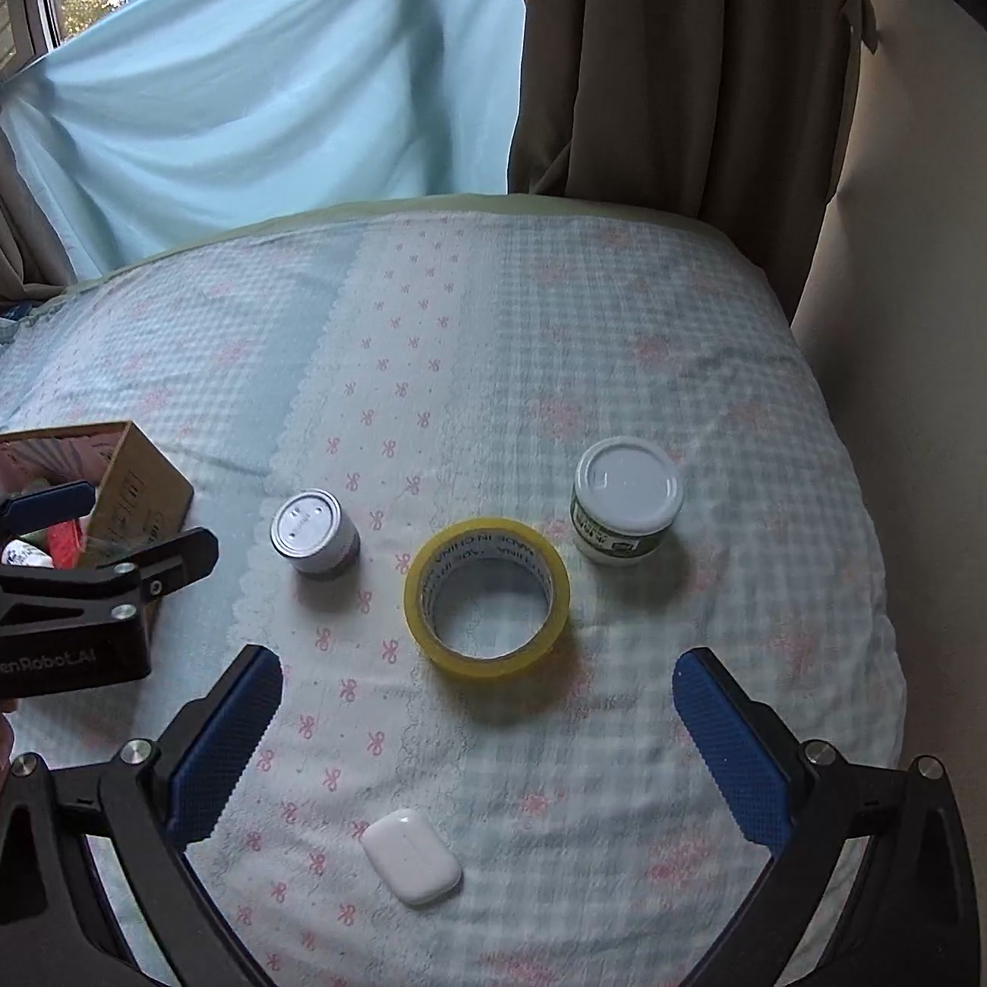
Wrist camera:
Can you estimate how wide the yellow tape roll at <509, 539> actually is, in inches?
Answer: Around 3.6 in.
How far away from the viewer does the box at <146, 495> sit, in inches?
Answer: Around 11.4 in.
